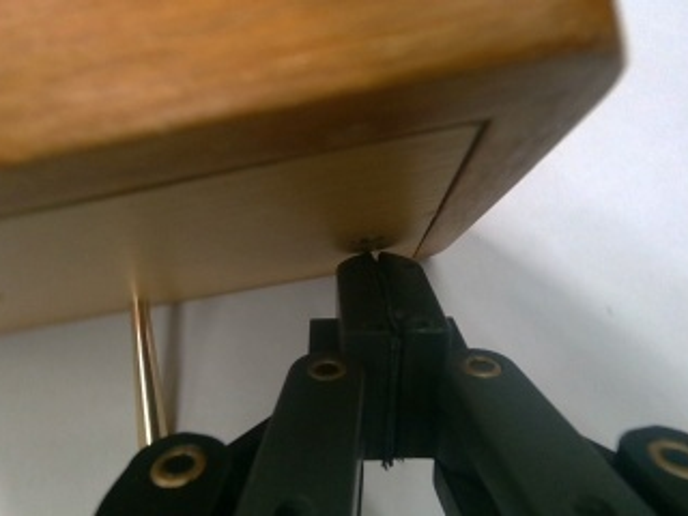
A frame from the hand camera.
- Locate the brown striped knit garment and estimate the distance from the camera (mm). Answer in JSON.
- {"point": null, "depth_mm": null}
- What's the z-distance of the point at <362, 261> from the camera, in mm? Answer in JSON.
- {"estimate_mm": 95}
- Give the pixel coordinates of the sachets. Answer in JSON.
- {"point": null}
